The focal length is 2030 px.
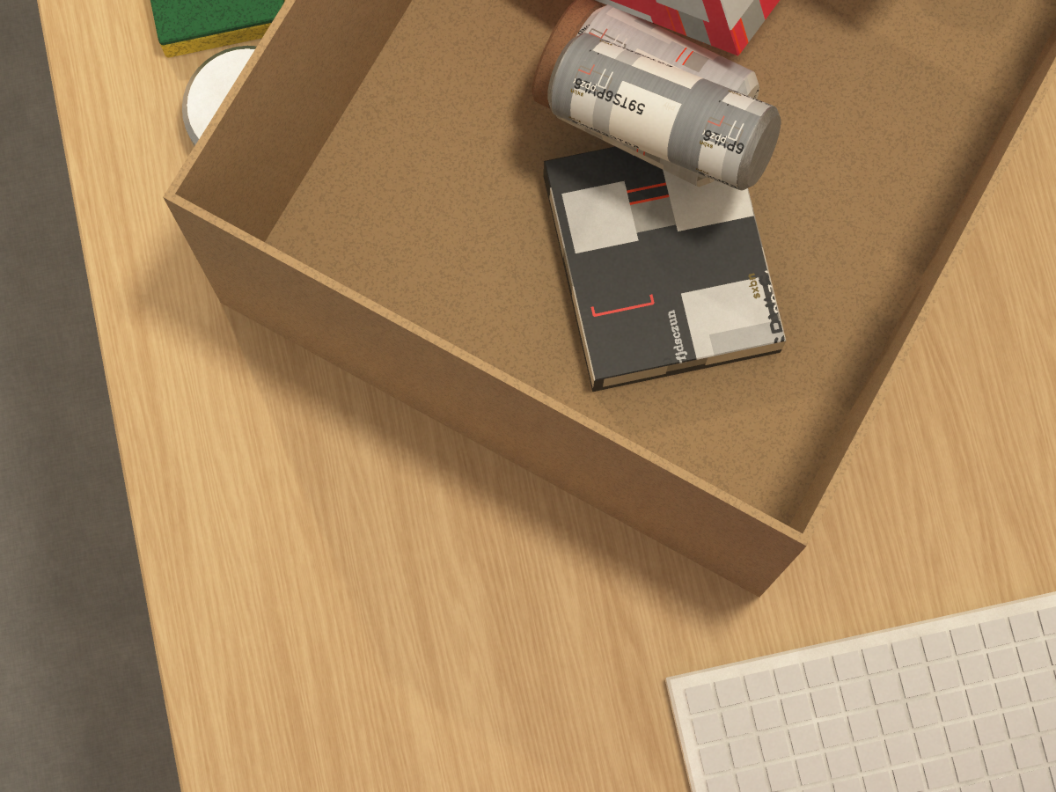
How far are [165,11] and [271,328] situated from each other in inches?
8.90

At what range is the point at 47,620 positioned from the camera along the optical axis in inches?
83.19

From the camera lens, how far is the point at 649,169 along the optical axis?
132.0 centimetres

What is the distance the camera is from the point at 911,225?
52.99 inches

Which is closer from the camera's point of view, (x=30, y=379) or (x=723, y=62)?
(x=723, y=62)

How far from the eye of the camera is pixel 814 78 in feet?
4.490

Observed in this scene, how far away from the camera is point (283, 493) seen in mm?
1308

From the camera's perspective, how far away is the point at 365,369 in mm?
1281

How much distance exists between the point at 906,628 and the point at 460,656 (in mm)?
281

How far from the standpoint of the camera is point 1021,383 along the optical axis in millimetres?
1326

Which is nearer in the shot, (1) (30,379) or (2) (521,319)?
(2) (521,319)

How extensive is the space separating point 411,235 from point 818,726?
16.24 inches

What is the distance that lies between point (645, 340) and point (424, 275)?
156 mm

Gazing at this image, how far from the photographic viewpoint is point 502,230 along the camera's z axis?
1.345 metres

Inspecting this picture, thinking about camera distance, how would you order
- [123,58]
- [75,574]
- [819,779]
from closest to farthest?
[819,779] → [123,58] → [75,574]

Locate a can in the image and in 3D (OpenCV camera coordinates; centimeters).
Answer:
(663, 111), at (8.0, -16.7, 119.2)

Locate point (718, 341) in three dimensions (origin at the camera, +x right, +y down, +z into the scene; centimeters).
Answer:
(12.1, -3.5, 129.5)

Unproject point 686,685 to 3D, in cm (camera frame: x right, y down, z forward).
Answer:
(9.9, 18.1, 126.8)
